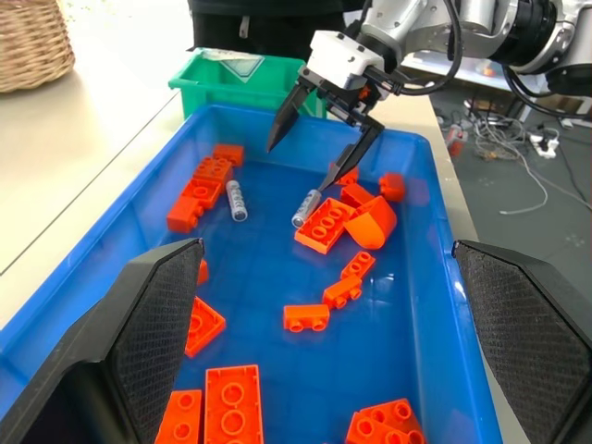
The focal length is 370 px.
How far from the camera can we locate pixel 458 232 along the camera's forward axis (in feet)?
1.103

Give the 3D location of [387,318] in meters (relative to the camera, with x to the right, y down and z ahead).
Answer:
(0.065, 0.067, 0.258)

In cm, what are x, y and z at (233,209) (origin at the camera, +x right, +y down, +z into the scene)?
(-5.5, -1.3, 31.8)

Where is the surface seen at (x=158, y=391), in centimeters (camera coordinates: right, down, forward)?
(-2.7, 3.3, 7.1)

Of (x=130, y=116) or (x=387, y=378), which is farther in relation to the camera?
(x=130, y=116)

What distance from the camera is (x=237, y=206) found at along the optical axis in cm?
31.9

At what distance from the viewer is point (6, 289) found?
25.4 cm

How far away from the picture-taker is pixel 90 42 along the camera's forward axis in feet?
2.103

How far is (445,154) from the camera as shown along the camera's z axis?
17.55 inches

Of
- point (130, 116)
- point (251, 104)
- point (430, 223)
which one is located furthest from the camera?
point (130, 116)

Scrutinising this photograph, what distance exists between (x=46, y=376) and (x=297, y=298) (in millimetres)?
219

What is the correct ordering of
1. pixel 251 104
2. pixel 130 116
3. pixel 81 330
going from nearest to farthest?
pixel 81 330 → pixel 251 104 → pixel 130 116

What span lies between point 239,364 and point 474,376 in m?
0.133

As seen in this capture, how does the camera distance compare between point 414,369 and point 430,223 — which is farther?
point 430,223

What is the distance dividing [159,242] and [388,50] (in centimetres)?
24.8

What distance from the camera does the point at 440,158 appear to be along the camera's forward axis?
1.436 feet

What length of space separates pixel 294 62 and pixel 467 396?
0.421 metres

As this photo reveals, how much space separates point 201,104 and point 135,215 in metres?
0.177

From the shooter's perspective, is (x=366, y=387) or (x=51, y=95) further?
(x=51, y=95)

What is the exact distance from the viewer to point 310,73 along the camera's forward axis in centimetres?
30.7

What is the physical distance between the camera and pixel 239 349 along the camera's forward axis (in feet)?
0.766

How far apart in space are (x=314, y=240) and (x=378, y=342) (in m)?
0.095

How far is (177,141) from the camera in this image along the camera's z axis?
0.310m
